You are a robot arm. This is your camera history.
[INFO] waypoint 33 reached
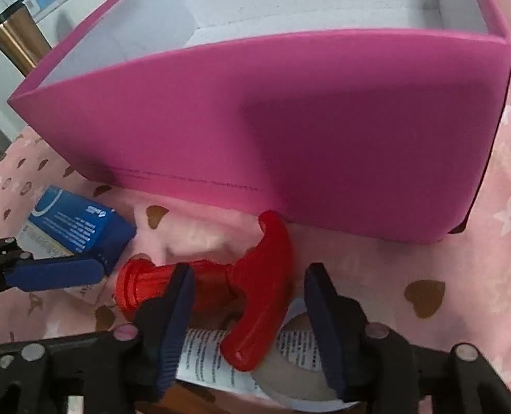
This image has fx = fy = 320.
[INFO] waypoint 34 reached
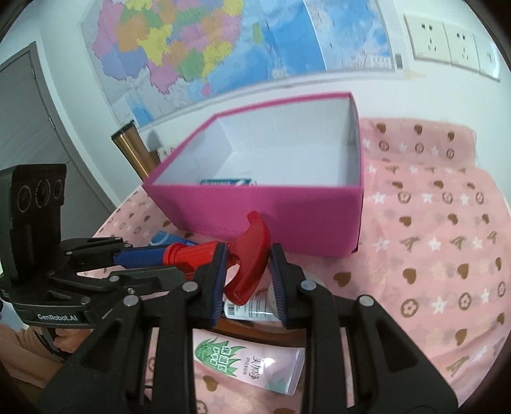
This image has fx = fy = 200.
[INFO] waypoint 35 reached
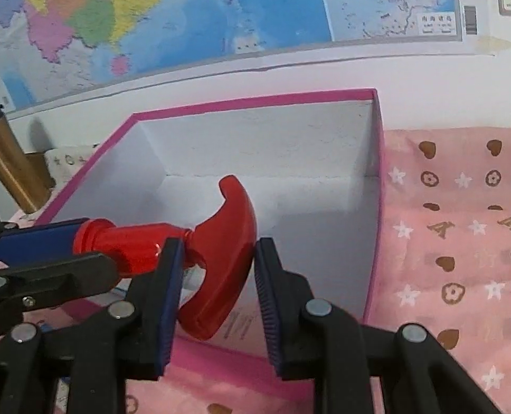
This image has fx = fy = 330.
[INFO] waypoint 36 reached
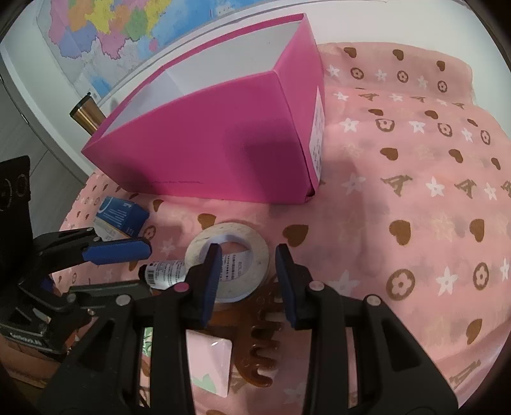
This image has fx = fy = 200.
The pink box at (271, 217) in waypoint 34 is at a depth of 18.7cm.
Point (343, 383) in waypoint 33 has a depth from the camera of 6.7cm.
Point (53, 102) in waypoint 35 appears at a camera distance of 47.0cm.
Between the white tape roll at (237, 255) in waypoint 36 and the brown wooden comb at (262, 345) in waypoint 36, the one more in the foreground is the brown wooden comb.
